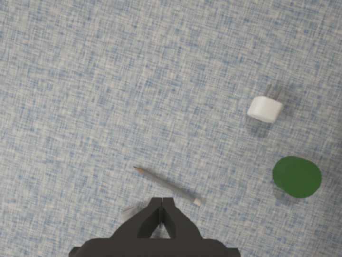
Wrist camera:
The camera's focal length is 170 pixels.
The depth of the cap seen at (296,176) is 20 centimeters.
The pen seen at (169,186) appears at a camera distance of 22 centimeters.
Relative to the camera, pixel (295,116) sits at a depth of 22 centimeters.
